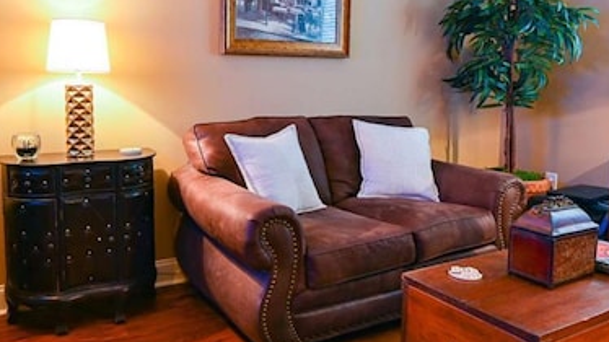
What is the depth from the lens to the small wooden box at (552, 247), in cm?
168.6
